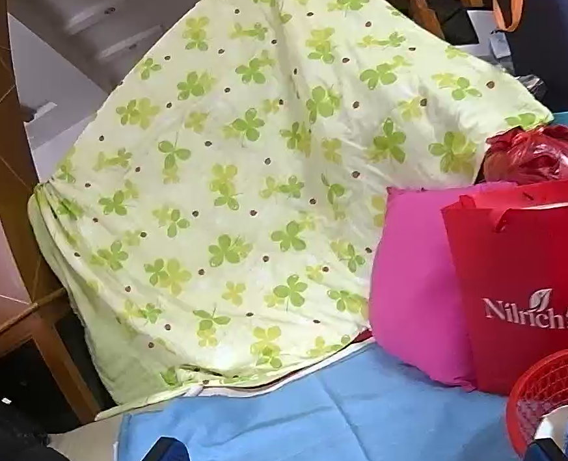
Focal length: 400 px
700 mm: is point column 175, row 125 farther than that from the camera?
yes
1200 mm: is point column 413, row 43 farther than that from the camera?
no
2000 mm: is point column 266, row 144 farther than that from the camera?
no
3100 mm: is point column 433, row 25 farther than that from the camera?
no
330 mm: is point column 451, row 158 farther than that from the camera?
yes
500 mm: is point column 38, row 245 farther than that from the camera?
yes
